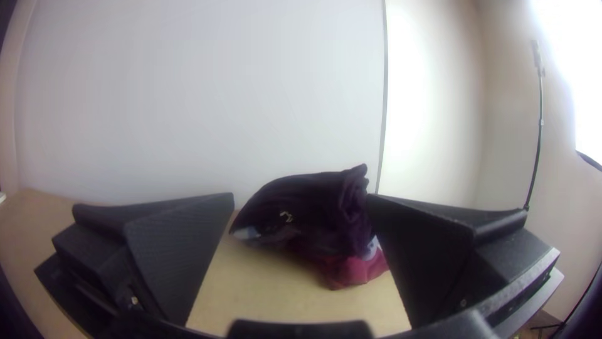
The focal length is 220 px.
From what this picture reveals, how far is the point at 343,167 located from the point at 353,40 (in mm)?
467

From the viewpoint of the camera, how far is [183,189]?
0.608 metres

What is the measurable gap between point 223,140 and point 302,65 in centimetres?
34.5

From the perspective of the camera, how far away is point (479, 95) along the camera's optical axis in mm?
1019

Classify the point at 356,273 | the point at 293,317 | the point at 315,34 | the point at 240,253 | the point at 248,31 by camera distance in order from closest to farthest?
the point at 293,317 < the point at 356,273 < the point at 240,253 < the point at 248,31 < the point at 315,34

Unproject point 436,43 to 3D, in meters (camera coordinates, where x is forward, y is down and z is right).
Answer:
(0.845, -0.506, 0.678)

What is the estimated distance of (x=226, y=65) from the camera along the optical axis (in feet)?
1.950

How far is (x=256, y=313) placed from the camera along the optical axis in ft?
0.722

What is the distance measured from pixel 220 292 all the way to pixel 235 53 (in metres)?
0.614

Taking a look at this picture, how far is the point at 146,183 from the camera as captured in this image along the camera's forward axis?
22.24 inches

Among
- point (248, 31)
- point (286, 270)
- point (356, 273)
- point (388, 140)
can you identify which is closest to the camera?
point (356, 273)

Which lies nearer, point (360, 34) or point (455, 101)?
point (360, 34)

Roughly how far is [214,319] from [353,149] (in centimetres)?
68.3

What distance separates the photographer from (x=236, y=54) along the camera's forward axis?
0.599 m

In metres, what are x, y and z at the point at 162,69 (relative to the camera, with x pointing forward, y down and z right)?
(0.531, -0.228, -0.425)

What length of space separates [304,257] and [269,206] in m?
0.119

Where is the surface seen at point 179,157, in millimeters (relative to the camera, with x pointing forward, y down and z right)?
(591, 41, -380)

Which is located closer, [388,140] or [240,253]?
[240,253]

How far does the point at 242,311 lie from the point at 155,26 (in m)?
0.768

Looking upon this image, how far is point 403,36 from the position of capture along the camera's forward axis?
77.6 cm

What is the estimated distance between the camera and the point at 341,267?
0.948 ft

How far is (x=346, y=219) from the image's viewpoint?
0.283 meters

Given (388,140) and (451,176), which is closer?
(388,140)
